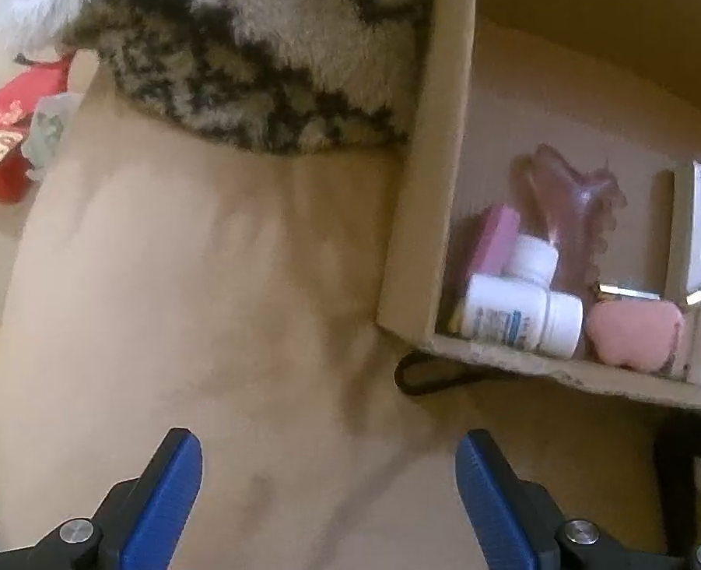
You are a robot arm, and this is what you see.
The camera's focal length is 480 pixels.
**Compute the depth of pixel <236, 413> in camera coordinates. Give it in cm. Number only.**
18.3

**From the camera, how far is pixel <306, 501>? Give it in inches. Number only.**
6.8

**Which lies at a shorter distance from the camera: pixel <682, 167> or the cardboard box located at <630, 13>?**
cardboard box located at <630, 13>

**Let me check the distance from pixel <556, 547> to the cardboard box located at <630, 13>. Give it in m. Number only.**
0.233

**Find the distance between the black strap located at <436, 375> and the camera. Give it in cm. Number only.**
19.8

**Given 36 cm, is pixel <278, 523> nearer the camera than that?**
Yes.

